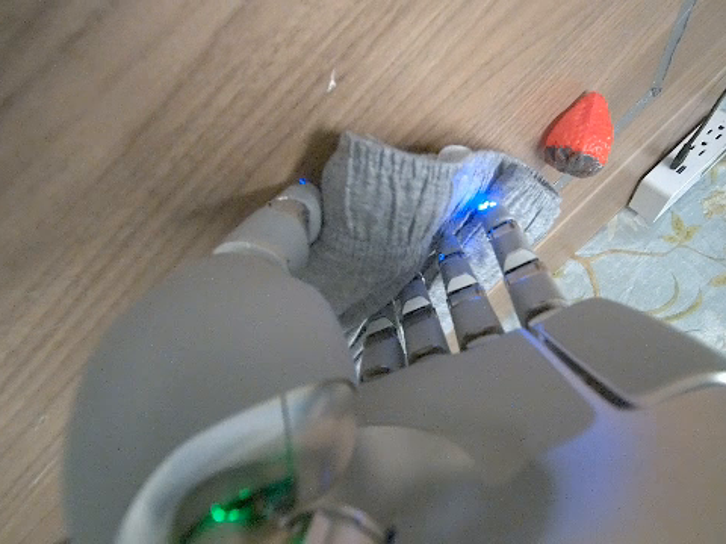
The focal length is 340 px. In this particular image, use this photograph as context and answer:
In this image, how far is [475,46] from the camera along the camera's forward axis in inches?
5.75

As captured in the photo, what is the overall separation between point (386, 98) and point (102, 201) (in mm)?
103

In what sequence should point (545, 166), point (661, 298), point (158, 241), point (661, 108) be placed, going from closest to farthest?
point (158, 241) → point (545, 166) → point (661, 108) → point (661, 298)

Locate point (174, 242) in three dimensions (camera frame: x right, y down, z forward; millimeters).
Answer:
(-68, -10, 131)

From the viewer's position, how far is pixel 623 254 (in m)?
0.484

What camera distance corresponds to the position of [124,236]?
0.120 meters

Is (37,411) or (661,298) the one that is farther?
(661,298)

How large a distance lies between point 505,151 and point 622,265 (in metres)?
0.410

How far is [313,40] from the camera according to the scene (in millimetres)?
111

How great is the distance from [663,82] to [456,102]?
266mm

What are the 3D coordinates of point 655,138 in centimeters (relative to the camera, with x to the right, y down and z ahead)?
(34.9, -14.7, 37.2)

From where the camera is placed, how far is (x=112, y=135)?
0.332 feet

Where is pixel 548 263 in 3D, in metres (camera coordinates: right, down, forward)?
(0.265, -0.011, 0.455)

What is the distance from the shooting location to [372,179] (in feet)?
0.412

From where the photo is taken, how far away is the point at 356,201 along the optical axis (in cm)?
12.8

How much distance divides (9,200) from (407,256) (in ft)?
0.385

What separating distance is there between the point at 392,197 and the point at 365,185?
0.011 m

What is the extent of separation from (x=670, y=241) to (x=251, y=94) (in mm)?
607

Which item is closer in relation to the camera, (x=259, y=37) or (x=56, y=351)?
(x=259, y=37)

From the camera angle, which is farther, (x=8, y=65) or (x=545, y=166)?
(x=545, y=166)

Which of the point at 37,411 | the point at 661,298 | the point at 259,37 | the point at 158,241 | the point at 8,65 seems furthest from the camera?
the point at 661,298

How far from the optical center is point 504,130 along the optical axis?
0.198 meters

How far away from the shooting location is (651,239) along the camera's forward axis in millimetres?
474
